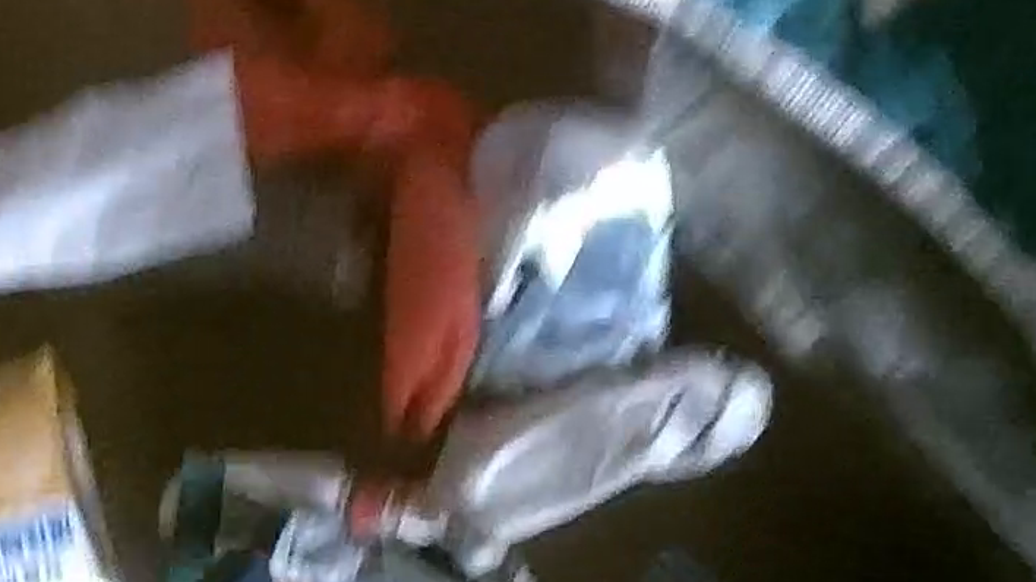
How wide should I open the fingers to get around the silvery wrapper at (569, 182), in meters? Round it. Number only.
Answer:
0.07
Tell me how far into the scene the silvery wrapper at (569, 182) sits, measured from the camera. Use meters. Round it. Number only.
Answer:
0.36
